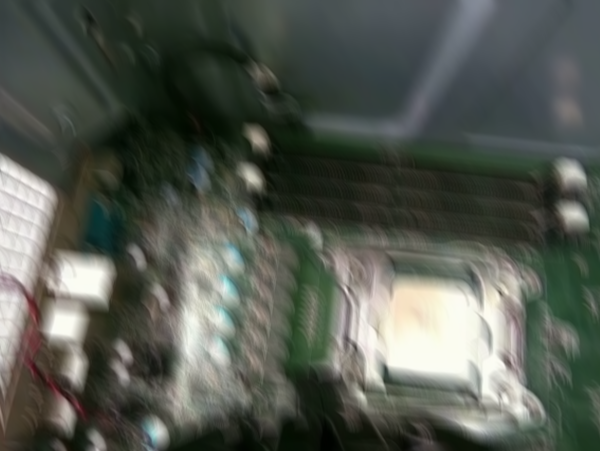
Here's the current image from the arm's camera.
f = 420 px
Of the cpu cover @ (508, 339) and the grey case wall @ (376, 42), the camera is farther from the cpu cover.
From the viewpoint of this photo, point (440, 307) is 7.4 inches away.
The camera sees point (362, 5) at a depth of 5.5 inches.
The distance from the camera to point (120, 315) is 7.5 inches.
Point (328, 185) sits 8.2 inches from the camera.
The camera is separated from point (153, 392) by 7.2 inches.
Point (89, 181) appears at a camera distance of 7.4 inches.
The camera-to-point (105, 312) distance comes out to 7.2 inches.
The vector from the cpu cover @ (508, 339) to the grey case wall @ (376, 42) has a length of 5.4 inches.
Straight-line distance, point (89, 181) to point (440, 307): 6.6 inches.
